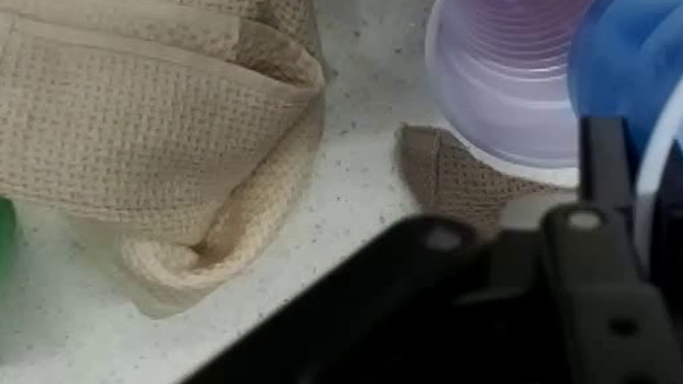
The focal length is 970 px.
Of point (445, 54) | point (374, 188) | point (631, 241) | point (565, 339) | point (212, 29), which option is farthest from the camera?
point (374, 188)

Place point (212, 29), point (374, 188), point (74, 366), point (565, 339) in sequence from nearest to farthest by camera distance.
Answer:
point (565, 339), point (212, 29), point (374, 188), point (74, 366)

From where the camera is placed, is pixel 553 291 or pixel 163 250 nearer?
pixel 553 291

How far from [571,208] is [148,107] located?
27.9 cm

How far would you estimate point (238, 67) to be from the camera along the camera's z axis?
0.393 metres

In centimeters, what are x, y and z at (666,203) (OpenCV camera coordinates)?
(4.7, 0.2, 13.6)

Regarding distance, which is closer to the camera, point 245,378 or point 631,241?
point 245,378

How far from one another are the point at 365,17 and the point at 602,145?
27.9 cm

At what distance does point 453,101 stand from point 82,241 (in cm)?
21.9

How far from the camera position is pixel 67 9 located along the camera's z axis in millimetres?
391

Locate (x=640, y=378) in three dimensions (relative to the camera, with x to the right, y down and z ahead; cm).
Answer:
(2.8, 1.7, 9.0)

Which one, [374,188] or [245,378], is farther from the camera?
[374,188]

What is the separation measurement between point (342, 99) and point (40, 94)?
132mm

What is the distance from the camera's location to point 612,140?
0.153 meters

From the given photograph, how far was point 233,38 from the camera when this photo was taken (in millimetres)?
400

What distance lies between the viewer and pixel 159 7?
1.297 feet

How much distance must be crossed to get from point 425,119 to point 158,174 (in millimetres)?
125

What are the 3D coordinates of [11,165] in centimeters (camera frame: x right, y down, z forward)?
(-12.3, -1.1, 37.9)

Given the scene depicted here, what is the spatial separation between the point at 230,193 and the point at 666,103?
0.321 metres

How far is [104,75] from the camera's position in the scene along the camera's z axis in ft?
1.258

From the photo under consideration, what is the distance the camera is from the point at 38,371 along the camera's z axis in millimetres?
541

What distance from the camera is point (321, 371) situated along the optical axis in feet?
0.334

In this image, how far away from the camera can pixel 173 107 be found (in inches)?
15.31
